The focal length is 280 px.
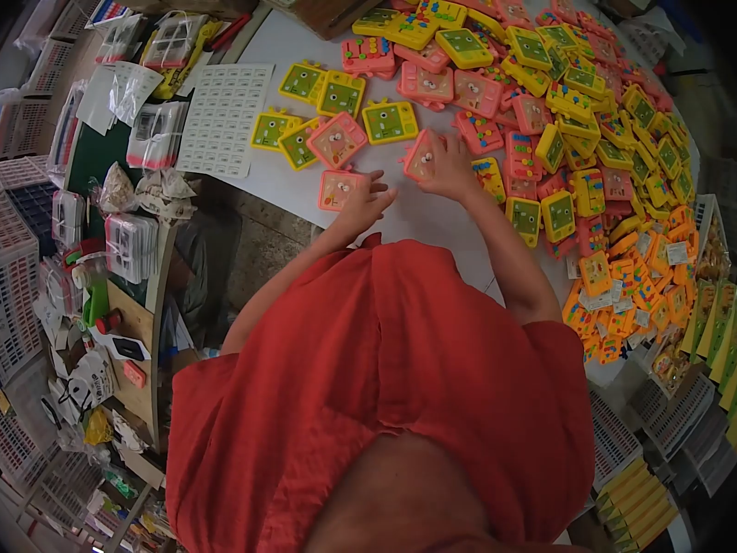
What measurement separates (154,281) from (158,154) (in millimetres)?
371

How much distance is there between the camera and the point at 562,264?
0.605m

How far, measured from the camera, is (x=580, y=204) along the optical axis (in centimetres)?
48.9

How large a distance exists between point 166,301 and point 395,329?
3.536ft

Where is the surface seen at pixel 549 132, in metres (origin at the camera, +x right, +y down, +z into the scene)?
(0.359, -0.285, 0.416)

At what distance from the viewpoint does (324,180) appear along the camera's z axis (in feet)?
1.817

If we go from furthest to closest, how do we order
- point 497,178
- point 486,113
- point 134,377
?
point 134,377 > point 497,178 > point 486,113

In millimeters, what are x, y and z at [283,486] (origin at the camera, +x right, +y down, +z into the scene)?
(-53, 135, 139)

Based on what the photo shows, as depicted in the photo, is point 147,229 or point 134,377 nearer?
point 147,229

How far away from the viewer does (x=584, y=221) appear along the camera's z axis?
0.511m

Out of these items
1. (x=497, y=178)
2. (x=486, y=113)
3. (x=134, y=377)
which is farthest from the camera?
(x=134, y=377)

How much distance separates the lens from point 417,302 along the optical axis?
0.261 meters

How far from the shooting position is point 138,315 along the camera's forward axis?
69.3 cm

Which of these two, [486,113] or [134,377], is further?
[134,377]

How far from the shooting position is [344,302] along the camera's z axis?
25.4cm

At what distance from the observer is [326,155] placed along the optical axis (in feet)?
1.643

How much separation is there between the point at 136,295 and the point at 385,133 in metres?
0.859

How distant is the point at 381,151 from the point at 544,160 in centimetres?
34.6

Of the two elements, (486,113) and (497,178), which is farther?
(497,178)

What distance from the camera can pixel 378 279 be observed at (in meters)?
0.280

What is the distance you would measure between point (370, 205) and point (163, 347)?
109.1 centimetres

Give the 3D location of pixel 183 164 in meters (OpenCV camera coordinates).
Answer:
(-0.460, -0.291, 0.558)

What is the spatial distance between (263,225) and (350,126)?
933 mm
